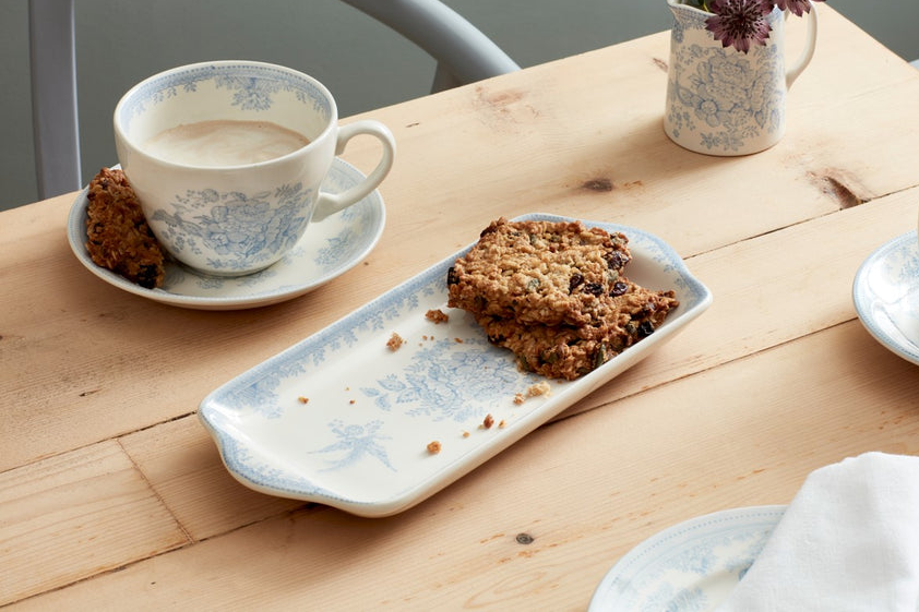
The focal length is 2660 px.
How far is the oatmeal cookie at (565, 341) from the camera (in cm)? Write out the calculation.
Edge pixels: (492, 343), (676, 296)
Physical size ≈ 10.1 cm
Apparent size = √((676 - 492)² + (343 - 296)²) = 190 px
Depth = focal length · physical size / apparent size = 2660 · 10.1 / 190 = 141.4 cm
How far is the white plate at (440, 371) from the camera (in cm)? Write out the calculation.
Edge pixels: (244, 486), (671, 245)
Physical size ≈ 25.7 cm
Apparent size = √((671 - 244)² + (486 - 245)²) = 490 px
Depth = focal length · physical size / apparent size = 2660 · 25.7 / 490 = 139.5 cm
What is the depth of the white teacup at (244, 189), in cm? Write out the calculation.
Edge pixels: (117, 156), (395, 156)
Physical size ≈ 15.4 cm
Apparent size = 395 - 117 = 278 px
Depth = focal length · physical size / apparent size = 2660 · 15.4 / 278 = 147.4 cm
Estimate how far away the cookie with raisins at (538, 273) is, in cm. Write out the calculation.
Edge pixels: (448, 271), (620, 281)
Physical size ≈ 9.4 cm
Apparent size = √((620 - 448)² + (281 - 271)²) = 172 px
Depth = focal length · physical size / apparent size = 2660 · 9.4 / 172 = 145.4 cm
